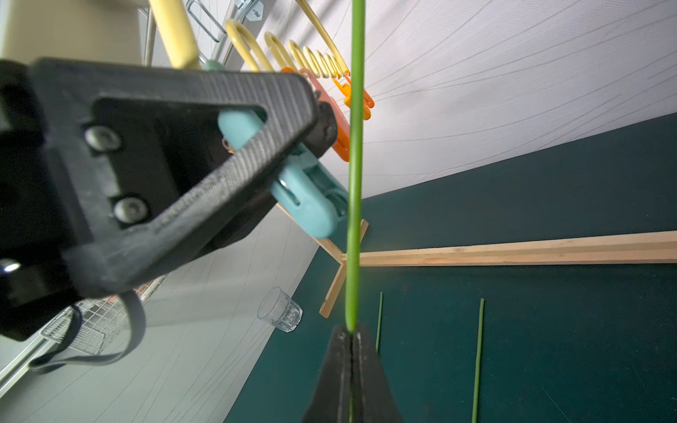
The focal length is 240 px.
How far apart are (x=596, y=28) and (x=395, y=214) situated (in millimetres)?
475

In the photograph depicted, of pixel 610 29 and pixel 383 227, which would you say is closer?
pixel 610 29

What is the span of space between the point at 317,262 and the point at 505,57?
26.09 inches

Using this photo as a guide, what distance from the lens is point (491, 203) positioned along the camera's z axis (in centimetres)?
47.9

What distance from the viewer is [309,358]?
51.7 cm

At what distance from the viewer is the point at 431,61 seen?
1.606 ft

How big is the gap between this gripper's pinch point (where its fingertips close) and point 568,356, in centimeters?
32.0

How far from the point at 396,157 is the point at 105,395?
87.1 cm

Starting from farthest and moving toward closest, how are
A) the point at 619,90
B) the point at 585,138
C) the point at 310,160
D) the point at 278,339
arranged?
the point at 278,339, the point at 585,138, the point at 619,90, the point at 310,160

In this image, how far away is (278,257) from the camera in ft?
2.56

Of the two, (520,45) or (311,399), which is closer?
(311,399)

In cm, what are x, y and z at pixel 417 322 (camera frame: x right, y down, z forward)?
(12.4, 18.7, 41.1)

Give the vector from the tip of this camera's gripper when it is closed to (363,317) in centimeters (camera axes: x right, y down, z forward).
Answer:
(3.6, 16.6, 40.0)

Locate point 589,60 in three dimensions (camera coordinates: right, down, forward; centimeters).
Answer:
(38.8, -21.6, 37.6)

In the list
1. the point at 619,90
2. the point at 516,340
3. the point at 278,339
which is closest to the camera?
the point at 516,340

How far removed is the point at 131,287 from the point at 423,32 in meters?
0.56

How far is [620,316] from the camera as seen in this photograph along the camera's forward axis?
0.854 ft

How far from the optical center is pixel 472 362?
1.052 ft

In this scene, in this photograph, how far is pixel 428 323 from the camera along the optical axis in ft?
1.30

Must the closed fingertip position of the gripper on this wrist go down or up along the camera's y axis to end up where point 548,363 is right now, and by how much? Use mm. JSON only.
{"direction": "down", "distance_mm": 119}

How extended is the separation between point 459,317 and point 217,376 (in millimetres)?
650

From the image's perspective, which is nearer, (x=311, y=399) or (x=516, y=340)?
(x=311, y=399)

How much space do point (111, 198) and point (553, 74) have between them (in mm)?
585

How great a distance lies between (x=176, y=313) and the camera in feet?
1.99

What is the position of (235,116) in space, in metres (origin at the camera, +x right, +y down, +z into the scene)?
(-0.037, -0.029, 0.080)

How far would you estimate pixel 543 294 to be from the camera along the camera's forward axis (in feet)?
1.05

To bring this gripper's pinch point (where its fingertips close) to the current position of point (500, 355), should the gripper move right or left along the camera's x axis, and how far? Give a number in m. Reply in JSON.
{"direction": "right", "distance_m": 0.199}
